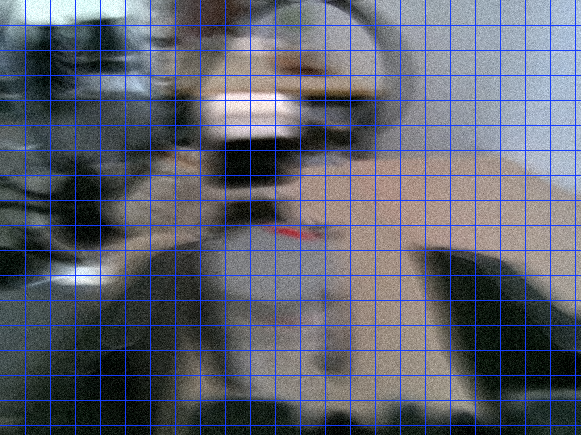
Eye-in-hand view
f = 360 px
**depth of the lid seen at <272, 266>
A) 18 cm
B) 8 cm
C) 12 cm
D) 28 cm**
C

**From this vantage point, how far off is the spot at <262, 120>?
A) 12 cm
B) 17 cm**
B

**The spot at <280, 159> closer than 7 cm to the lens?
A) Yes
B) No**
B

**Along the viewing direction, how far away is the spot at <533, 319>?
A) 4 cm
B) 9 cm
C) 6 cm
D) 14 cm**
C

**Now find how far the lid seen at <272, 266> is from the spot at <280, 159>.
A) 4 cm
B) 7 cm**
B

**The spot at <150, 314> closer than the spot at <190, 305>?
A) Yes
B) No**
A

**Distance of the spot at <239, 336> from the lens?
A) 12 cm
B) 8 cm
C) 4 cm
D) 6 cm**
A

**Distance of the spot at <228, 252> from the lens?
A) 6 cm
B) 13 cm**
B

